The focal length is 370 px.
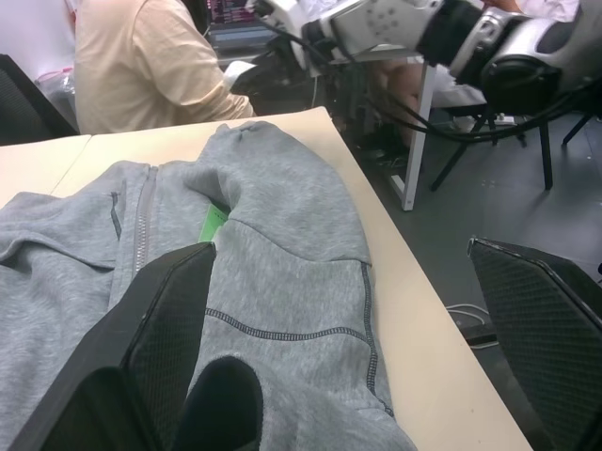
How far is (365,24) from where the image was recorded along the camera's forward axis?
1.157 feet

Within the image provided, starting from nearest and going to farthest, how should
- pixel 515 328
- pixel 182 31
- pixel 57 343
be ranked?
pixel 515 328 → pixel 57 343 → pixel 182 31

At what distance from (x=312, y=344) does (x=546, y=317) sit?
0.170 m

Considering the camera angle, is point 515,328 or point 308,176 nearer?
point 515,328

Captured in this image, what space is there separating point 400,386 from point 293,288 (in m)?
0.092

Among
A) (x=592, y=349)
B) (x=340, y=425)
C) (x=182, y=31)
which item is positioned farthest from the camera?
(x=182, y=31)

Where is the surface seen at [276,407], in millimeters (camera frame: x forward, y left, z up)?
(109, 7, -54)

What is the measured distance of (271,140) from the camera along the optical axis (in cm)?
43.1

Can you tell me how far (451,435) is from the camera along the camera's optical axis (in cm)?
20.5

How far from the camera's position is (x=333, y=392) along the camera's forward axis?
205mm

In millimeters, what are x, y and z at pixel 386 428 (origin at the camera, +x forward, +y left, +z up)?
(171, -40, -94)

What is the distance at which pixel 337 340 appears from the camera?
230 mm

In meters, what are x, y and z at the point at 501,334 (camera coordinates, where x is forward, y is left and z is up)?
(0.087, -0.048, -0.026)

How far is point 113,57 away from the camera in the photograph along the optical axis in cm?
77.2

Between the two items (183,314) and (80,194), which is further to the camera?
(80,194)

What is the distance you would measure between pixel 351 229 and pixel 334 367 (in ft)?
0.421

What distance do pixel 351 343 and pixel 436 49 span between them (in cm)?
27.8

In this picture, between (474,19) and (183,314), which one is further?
(474,19)

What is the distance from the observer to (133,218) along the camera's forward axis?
1.132 ft

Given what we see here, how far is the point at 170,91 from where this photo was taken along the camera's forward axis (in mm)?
785

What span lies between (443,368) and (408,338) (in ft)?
0.095

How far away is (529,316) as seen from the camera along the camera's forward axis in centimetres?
7.7

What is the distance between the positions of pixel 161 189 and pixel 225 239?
12.3 cm
